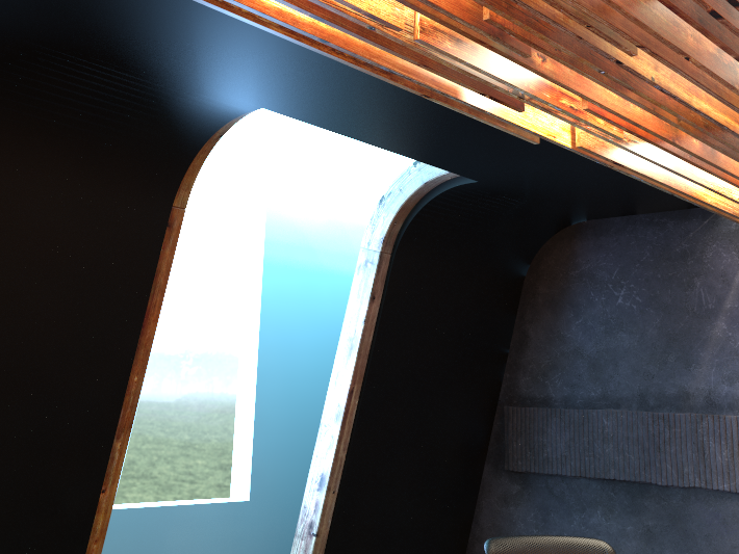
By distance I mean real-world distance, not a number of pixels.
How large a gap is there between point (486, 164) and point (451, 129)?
2.33ft

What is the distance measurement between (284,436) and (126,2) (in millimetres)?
4222

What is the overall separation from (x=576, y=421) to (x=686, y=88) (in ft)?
11.3

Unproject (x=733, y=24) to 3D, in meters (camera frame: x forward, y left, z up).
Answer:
(2.85, -1.15, 0.79)

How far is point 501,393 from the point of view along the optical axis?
7062 mm

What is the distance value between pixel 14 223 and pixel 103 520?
5.31ft

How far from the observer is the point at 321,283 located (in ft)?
23.3

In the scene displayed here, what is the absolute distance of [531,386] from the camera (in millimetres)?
6901

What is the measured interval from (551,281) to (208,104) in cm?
354

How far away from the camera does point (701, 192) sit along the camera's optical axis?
5296 millimetres

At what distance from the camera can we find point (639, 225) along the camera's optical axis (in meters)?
6.47

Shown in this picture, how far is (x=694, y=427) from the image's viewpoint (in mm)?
6076

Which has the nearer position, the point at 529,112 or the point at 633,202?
the point at 529,112

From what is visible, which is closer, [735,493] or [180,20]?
[180,20]

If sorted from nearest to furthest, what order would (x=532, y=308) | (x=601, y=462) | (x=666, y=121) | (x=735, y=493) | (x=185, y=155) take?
(x=666, y=121) < (x=185, y=155) < (x=735, y=493) < (x=601, y=462) < (x=532, y=308)

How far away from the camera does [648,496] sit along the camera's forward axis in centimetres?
626

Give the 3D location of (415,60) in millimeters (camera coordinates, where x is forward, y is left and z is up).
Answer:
(3218, -168, 774)

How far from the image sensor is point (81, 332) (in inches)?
171

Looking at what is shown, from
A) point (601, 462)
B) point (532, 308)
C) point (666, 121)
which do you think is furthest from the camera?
point (532, 308)

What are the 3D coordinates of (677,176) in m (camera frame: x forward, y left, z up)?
(5.06, -1.68, 0.56)

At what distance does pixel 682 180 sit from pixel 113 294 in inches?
122

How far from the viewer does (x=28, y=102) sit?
3.77 meters
